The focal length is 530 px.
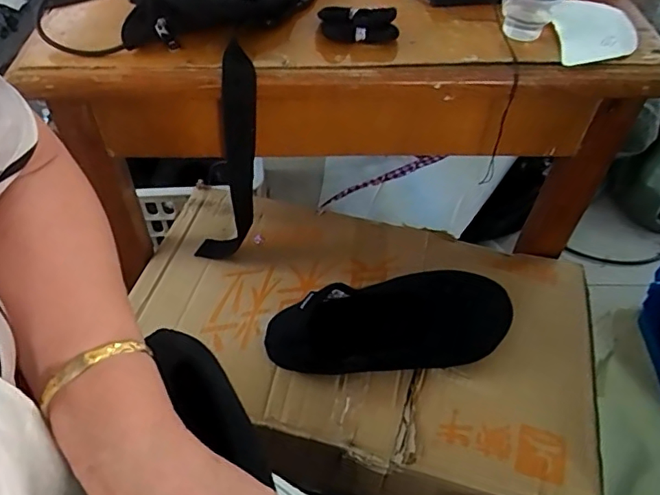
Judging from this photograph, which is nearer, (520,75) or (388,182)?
(520,75)

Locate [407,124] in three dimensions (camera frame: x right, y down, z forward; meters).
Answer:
(0.076, -0.122, 0.523)

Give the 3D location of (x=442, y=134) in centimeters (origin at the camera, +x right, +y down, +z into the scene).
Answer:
(11.4, -11.6, 54.2)

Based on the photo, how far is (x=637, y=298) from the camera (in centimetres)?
102.4

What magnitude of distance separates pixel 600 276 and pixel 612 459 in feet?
1.157

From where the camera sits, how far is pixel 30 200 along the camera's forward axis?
290mm

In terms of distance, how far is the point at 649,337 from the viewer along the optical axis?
3.294 ft

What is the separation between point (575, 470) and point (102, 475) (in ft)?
1.549

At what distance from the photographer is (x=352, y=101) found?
0.491m

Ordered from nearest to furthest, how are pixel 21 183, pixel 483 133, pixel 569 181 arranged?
pixel 21 183, pixel 483 133, pixel 569 181

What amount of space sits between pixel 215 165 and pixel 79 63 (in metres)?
0.436

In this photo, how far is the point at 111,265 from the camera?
12.00 inches

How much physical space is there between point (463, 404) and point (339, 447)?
13.8 cm

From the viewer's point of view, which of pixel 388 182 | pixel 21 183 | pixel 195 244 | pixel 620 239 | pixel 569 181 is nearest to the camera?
pixel 21 183

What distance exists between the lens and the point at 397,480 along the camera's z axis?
0.578 metres

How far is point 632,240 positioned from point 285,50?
3.114 feet

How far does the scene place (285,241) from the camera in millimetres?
694

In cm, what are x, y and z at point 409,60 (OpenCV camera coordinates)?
(7.2, -16.9, 47.7)

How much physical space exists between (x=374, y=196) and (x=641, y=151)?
580 mm

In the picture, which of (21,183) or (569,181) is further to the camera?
(569,181)

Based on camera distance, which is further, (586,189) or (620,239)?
(620,239)

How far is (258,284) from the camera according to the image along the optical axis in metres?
0.656

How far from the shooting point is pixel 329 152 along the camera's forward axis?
55.2 cm
